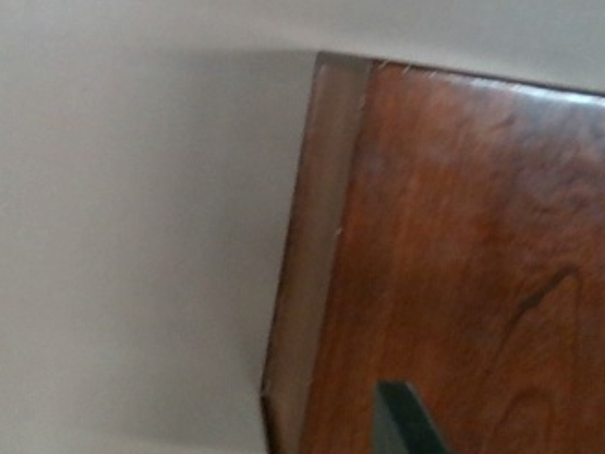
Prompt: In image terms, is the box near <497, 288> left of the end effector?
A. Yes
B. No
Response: B. No

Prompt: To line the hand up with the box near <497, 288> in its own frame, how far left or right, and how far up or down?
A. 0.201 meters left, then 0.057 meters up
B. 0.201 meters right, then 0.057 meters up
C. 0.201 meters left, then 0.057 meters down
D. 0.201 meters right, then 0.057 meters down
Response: D. 0.201 meters right, then 0.057 meters down

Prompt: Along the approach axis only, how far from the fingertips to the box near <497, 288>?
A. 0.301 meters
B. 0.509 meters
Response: A. 0.301 meters

